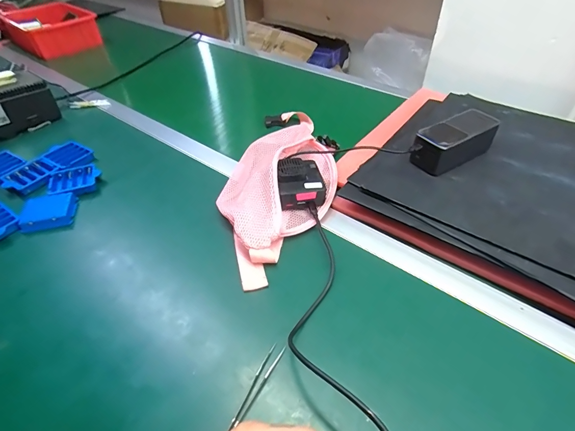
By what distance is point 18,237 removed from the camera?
1.567ft

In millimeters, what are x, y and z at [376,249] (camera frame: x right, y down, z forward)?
(115, 45, 445)

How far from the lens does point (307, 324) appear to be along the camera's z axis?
1.254ft

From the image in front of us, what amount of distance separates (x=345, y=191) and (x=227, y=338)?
0.846ft

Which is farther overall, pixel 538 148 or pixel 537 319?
pixel 538 148

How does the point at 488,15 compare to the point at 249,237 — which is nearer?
the point at 249,237

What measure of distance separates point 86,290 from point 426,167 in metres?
0.481

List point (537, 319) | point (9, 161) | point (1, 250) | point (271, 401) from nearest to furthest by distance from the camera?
point (271, 401)
point (537, 319)
point (1, 250)
point (9, 161)

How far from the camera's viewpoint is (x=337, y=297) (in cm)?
40.5

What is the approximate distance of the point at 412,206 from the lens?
0.456m

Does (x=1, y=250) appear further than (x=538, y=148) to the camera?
No

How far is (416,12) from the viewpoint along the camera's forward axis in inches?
60.00

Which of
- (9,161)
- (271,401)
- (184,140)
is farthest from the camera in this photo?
(184,140)

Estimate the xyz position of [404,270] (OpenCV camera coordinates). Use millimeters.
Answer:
(143, 67, 417)

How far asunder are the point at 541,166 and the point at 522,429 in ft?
1.184

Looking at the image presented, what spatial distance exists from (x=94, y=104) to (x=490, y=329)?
0.851 meters

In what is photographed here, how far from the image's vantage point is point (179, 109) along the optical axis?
1.174m

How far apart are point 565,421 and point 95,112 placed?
0.904 m

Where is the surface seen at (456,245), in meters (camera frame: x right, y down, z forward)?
(0.208, 0.037, 0.421)

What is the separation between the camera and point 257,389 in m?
0.332

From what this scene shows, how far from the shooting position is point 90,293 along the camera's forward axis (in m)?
0.411

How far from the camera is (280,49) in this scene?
144.8cm

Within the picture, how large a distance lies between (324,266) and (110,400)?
10.49 inches
